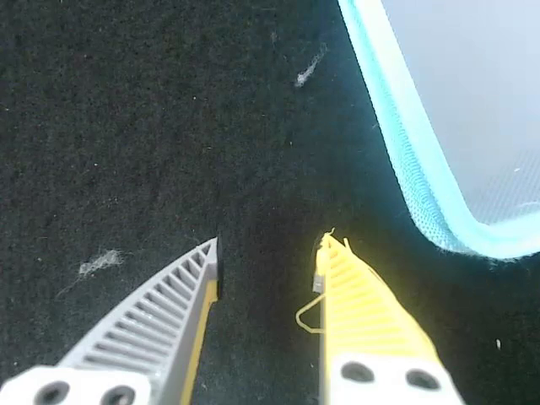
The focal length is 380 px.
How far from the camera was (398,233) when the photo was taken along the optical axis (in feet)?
0.542

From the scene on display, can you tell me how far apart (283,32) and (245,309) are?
131 millimetres

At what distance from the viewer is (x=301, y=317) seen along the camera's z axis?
0.518 ft

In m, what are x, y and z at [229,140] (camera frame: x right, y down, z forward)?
(-0.014, -0.026, 0.175)

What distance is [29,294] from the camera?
16.1cm

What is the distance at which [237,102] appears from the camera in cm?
17.9

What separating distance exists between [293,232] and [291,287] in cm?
2.3

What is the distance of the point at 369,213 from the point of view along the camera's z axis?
16.7 centimetres

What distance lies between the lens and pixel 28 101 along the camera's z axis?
180 mm

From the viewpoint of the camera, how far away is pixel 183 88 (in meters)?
0.181

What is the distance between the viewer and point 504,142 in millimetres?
176

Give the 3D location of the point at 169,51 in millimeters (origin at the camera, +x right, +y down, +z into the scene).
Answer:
(-44, -70, 185)

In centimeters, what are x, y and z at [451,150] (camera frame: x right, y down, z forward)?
(8.7, -2.1, 17.5)

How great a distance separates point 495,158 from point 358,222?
7.1cm

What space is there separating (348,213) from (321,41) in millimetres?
85

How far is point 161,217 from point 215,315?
48mm

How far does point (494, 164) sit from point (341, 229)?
7.7 cm

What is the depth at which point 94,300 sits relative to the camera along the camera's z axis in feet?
0.525
